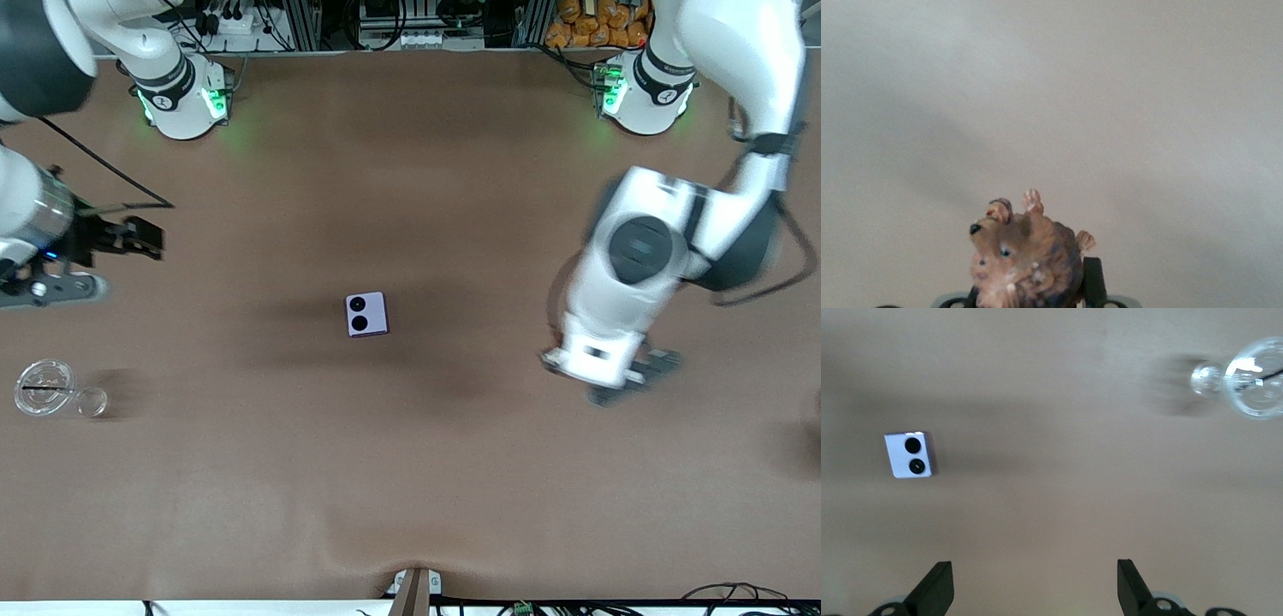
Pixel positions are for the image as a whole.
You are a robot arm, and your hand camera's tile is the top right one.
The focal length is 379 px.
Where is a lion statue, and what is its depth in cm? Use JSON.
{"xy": [1026, 275], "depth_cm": 10.2}
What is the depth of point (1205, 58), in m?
0.350
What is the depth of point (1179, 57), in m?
0.351
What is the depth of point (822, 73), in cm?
37.6
